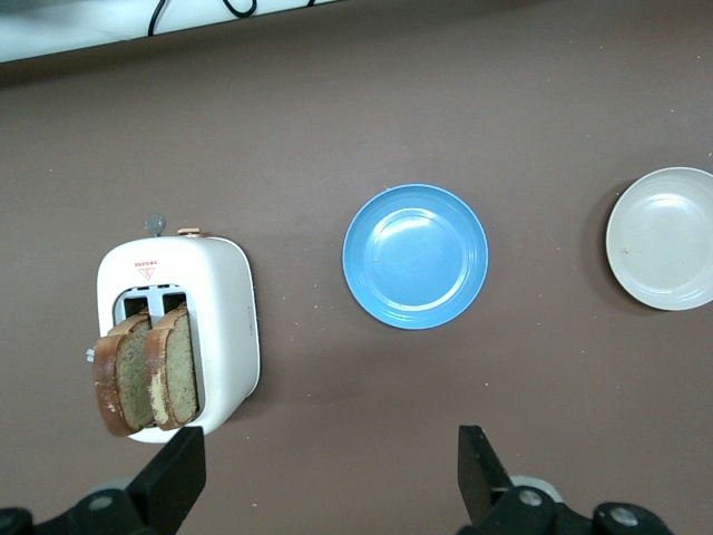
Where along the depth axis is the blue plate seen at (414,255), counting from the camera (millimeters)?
I'd say 606 millimeters.
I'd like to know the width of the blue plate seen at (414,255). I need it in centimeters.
Roughly 20 centimeters.
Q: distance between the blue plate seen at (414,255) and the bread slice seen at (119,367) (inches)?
Close to 15 inches.
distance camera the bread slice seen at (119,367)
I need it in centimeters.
39 centimeters, roughly.
